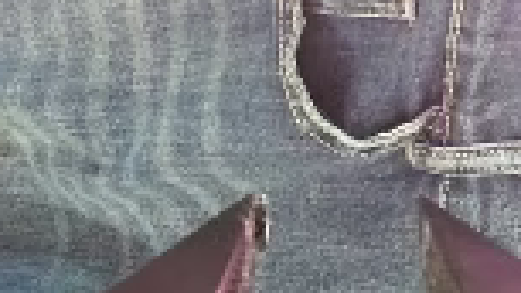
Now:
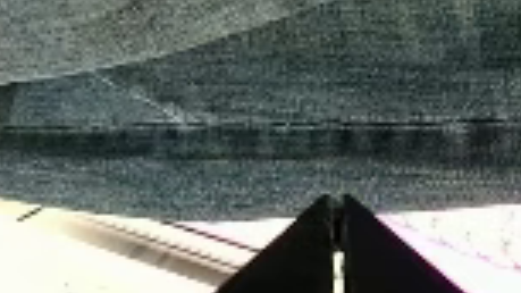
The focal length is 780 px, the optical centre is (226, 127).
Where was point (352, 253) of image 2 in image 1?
on the gripper
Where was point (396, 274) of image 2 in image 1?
on the gripper
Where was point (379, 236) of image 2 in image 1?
on the gripper
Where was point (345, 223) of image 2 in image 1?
on the gripper
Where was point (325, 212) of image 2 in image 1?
on the gripper
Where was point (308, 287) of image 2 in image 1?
on the gripper
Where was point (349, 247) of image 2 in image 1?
on the gripper
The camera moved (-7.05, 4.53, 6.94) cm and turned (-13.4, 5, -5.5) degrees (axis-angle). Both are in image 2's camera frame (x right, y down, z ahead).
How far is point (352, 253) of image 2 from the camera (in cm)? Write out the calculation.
In image 1: it moves with the camera, so can't triangulate
Estimated depth ≈ 13.7 cm
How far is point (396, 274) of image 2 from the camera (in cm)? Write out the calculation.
In image 1: it moves with the camera, so can't triangulate
Estimated depth ≈ 12.5 cm
